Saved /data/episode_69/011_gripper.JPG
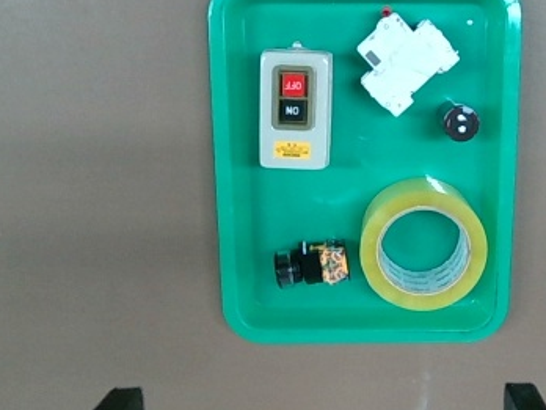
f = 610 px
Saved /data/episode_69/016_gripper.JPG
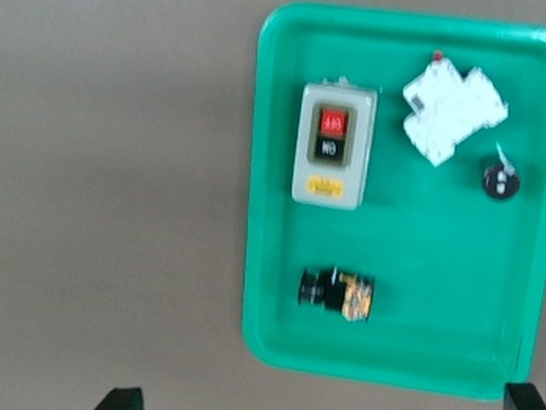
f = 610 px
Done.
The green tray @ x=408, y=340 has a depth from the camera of 57.0 cm.
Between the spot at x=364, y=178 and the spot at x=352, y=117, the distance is 5.8 cm.
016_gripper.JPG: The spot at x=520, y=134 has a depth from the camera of 48.7 cm.
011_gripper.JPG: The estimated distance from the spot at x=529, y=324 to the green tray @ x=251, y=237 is 28.2 cm.
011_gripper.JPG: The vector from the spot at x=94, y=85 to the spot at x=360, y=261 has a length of 28.9 cm.
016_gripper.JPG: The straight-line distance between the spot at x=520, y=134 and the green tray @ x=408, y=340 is 21.9 cm.
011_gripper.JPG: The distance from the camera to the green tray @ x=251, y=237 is 58.0 cm.
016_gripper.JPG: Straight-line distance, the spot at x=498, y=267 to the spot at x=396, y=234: 9.6 cm.
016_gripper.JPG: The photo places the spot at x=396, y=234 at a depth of 54.4 cm.
